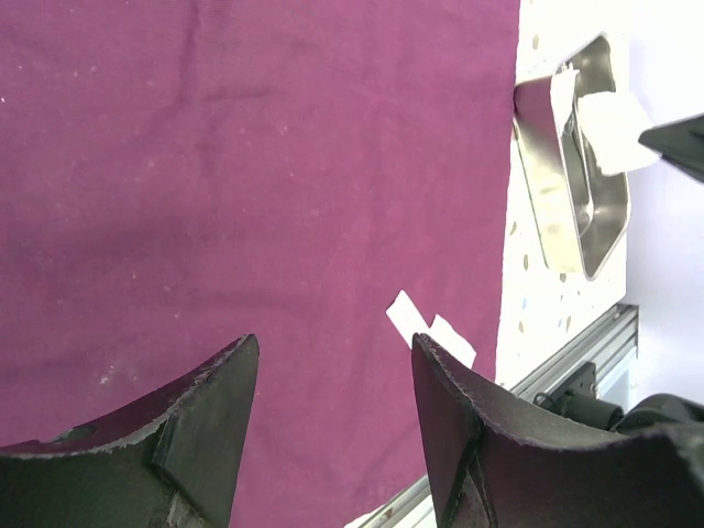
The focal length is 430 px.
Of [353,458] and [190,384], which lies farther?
[353,458]

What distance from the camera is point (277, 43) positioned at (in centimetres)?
24.2

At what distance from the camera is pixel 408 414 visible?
348 millimetres

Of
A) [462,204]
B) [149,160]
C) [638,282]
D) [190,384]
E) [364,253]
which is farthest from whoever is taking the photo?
[638,282]

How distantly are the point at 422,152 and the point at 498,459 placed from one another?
295mm

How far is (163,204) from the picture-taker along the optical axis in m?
0.210

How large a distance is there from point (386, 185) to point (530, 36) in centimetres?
26.0

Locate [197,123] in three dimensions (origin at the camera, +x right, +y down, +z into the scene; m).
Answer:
(-0.083, -0.073, 0.217)

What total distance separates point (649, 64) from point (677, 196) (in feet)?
0.649

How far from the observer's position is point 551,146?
15.98 inches

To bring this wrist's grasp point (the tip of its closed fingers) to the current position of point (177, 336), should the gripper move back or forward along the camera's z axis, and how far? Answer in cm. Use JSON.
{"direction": "forward", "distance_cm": 7.2}

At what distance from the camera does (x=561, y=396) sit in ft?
1.746

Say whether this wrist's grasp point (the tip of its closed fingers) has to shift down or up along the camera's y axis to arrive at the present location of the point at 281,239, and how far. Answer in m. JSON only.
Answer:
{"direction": "up", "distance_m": 0.041}

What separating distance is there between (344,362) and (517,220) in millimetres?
252

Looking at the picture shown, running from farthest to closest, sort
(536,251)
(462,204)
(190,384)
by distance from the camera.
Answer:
(536,251) > (462,204) > (190,384)

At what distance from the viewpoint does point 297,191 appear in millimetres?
261

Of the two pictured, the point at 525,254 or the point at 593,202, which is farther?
the point at 593,202

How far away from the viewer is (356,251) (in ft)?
0.974

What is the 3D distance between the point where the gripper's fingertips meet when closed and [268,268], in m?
0.116

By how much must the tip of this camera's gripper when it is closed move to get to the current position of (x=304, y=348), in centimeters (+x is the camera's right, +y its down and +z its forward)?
(-2.7, 2.7, 12.6)

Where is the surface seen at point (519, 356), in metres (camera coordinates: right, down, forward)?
(0.177, 0.099, 0.472)

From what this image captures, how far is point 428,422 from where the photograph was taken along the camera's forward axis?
0.117m

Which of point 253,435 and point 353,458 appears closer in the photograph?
point 253,435

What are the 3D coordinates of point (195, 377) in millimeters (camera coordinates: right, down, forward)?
(-39, 26, 101)

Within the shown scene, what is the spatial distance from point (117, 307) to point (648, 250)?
0.753 meters

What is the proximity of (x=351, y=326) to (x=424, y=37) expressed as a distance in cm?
22.2

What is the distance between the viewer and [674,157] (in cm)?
36.7
